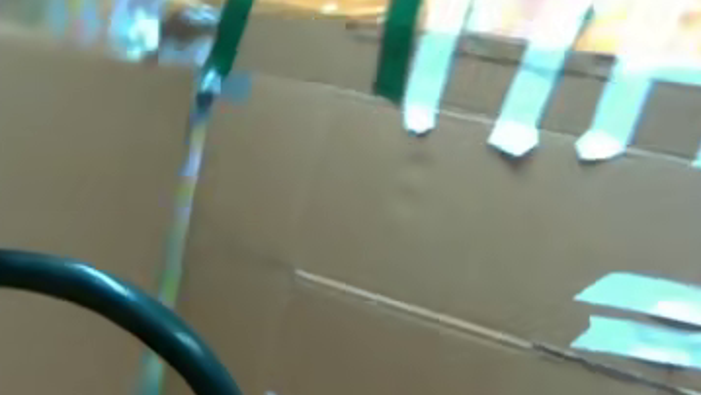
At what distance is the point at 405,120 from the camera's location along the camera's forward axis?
994mm

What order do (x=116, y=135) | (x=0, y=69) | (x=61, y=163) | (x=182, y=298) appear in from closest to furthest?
(x=0, y=69) < (x=61, y=163) < (x=116, y=135) < (x=182, y=298)

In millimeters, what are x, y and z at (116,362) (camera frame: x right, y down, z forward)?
(-391, 276, 1010)

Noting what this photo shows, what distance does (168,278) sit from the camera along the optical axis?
1.072m

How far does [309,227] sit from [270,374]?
0.904ft

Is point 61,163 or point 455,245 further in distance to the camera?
point 455,245

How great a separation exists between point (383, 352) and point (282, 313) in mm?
181

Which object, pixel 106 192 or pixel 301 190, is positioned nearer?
pixel 106 192

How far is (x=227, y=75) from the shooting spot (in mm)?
1043

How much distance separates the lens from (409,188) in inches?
39.53

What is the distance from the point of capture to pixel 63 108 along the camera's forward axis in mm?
709

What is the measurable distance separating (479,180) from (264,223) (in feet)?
1.147

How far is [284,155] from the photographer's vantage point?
1039 millimetres

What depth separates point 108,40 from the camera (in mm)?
1049

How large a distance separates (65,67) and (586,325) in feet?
2.594

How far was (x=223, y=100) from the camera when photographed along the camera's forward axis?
1051 millimetres

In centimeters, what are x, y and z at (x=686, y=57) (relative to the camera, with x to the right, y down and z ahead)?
(43.3, -18.2, 90.5)

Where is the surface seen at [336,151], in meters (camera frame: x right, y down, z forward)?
(-0.025, -0.073, 1.021)

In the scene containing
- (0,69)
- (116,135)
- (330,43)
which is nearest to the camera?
(0,69)

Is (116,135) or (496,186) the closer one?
(116,135)

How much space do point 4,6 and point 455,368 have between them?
3.311 feet

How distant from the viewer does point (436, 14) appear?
0.968m

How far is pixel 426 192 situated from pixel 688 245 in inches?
13.91
